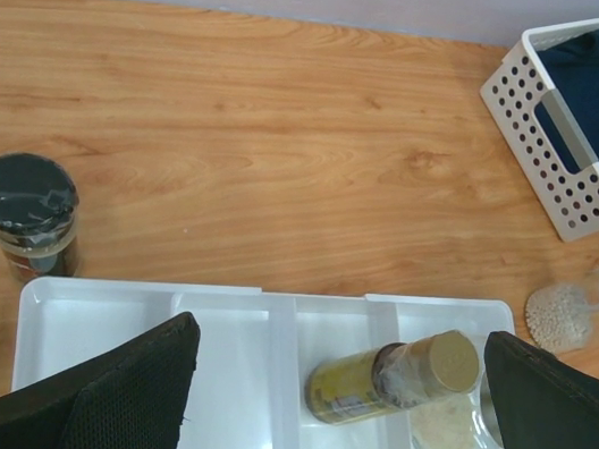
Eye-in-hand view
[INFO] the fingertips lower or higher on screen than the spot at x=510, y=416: higher
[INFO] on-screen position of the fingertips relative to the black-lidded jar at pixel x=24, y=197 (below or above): below
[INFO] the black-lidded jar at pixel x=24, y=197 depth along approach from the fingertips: 3 inches
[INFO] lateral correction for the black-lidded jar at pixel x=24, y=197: left
